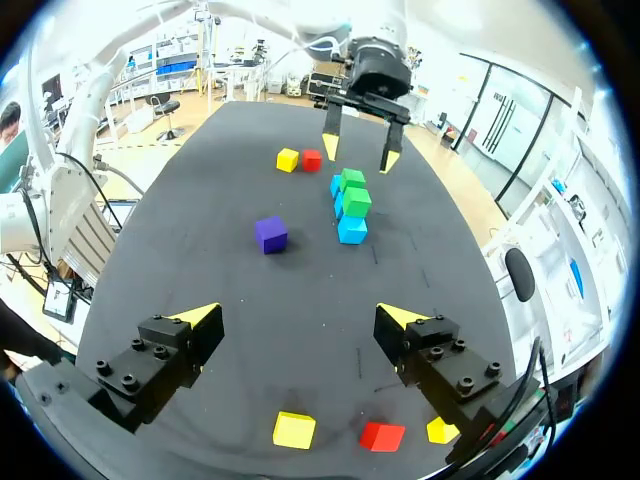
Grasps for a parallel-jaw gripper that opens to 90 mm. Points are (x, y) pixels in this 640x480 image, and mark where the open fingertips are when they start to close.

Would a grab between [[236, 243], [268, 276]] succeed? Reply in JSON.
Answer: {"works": false, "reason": "misses"}

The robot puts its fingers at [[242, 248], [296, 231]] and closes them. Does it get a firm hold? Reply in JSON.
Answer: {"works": true}

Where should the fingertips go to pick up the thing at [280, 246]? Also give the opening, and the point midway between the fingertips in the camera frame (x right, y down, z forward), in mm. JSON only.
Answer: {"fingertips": [[250, 245], [289, 234]], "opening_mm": 54, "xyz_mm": [-46, 9, 267]}

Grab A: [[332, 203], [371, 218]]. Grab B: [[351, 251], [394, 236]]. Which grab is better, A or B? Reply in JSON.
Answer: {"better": "A", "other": "misses"}

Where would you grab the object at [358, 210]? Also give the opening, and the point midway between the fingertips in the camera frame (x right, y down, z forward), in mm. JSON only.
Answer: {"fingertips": [[335, 214], [370, 218]], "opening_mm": 52, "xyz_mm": [66, -22, 288]}

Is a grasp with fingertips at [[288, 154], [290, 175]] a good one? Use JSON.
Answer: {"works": true}

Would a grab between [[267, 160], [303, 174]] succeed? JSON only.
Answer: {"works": true}

